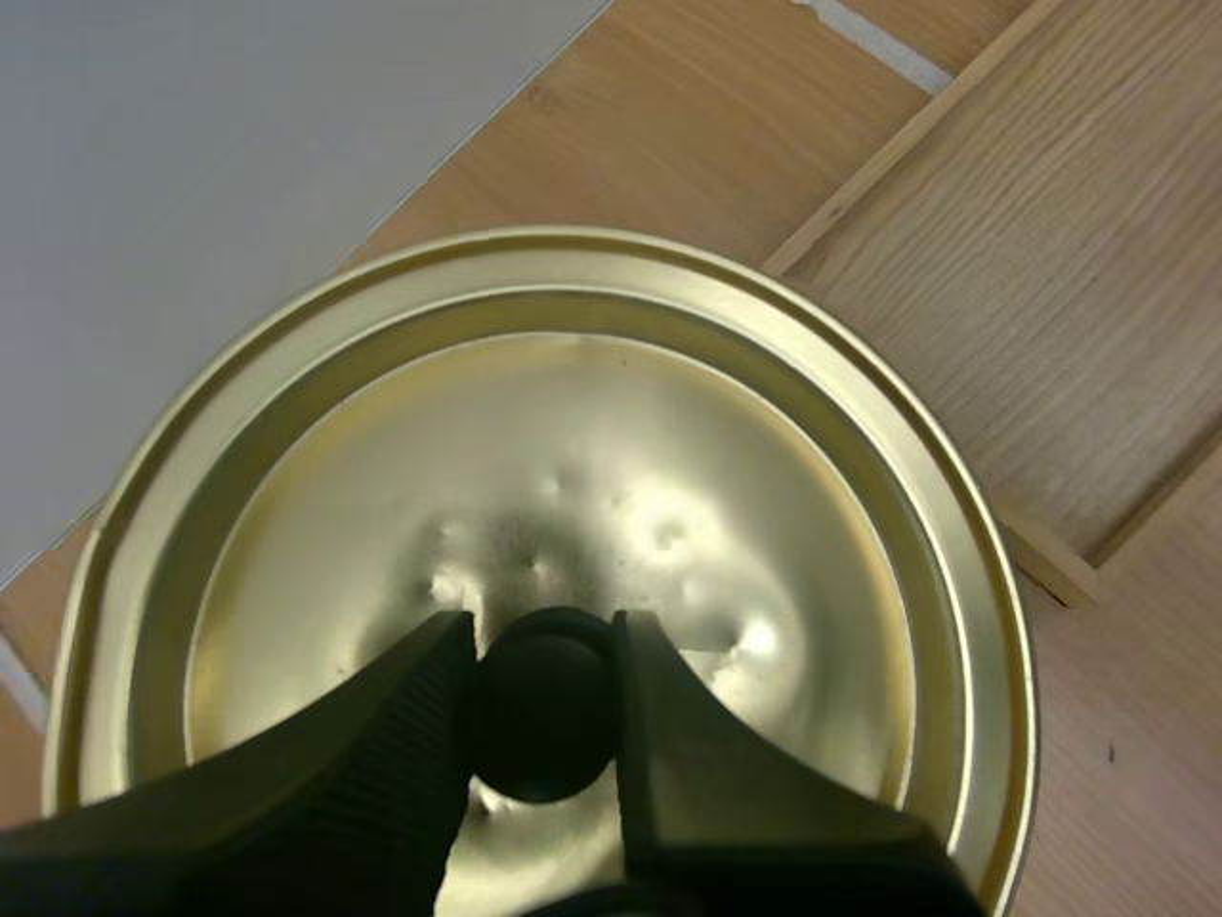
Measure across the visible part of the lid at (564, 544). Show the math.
Actual size ≈ 15.7 cm
Edges: (111, 497), (1015, 592)
Size in pixels = sqrt((1015 - 111)^2 + (592 - 497)^2) = 909 px
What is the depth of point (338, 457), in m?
0.14
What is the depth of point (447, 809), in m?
0.11
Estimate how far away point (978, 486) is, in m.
0.13
